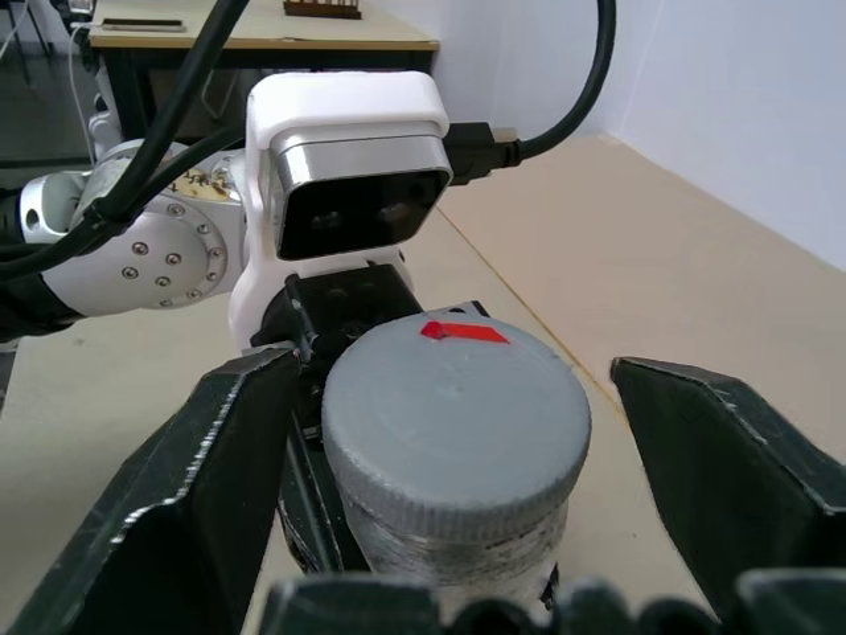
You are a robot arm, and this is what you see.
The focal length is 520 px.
Operator: Looking at the ribbed grey lid, how wide is it?
A) 45 mm
B) 32 mm
C) 23 mm
D) 63 mm
Robot: A) 45 mm
Operator: Depth estimate for the ribbed grey lid, please.
A) 185 mm
B) 39 mm
C) 402 mm
D) 85 mm
Robot: D) 85 mm
